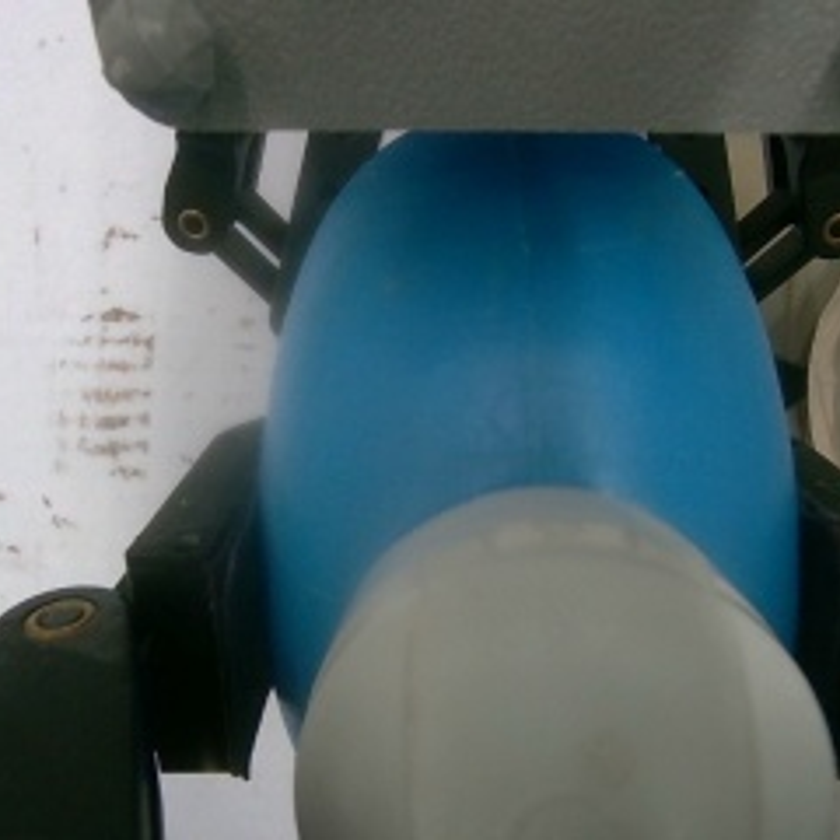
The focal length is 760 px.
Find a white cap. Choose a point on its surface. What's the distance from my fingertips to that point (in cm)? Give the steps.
Where the fingertips would meet: pixel (496, 465), depth ~ 11.2 cm
White cap: pixel (565, 694), depth ~ 5.4 cm
Ahead = object depth - fingertip depth = 5.4 - 11.2 = -5.8 cm
Right of the fingertips ~ -0.1 cm
Down from the fingertips ~ 1.3 cm
Total distance = sqrt(ahead**2 + right**2 + down**2) = sqrt((-5.8)**2 + (-0.1)**2 + 1.3**2) = 5.9 cm
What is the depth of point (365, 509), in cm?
7.4
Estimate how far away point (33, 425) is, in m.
0.319
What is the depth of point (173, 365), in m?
0.317
